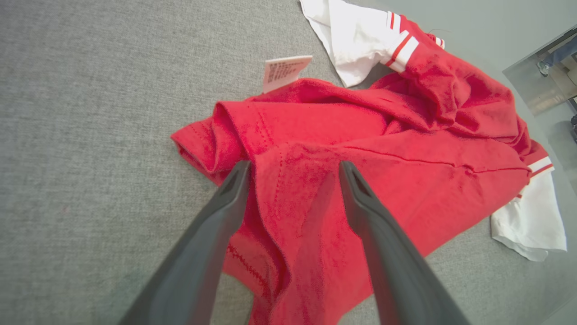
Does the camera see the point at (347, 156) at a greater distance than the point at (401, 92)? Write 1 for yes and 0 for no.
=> 0
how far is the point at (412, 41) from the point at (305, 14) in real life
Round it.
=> Approx. 10 centimetres
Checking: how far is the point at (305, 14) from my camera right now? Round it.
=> Approx. 21 centimetres
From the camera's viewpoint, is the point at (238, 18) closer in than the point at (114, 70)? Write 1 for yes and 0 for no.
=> 0
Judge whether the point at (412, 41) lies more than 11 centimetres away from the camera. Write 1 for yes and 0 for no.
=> 1
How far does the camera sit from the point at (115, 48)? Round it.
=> Approx. 13 centimetres
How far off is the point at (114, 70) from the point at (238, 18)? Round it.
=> Approx. 10 centimetres
